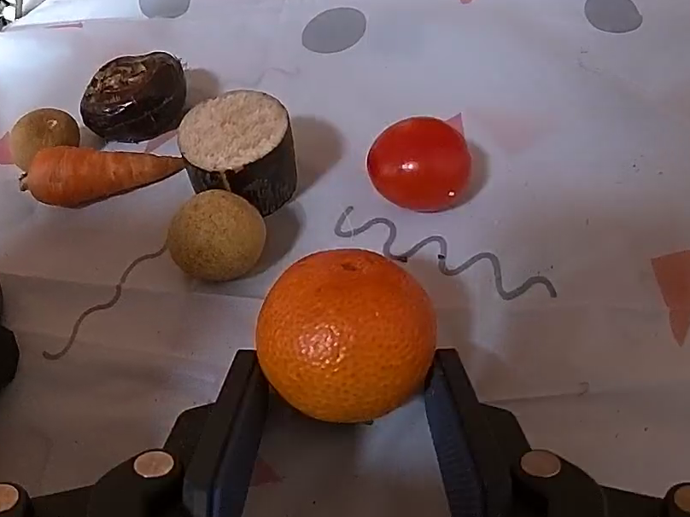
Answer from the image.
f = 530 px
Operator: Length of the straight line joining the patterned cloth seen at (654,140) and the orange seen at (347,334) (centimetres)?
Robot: 14.6 centimetres
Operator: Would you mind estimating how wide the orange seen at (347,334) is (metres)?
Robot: 0.038 metres
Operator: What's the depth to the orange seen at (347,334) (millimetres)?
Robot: 99 millimetres
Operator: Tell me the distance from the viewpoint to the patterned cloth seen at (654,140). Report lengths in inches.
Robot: 6.7 inches
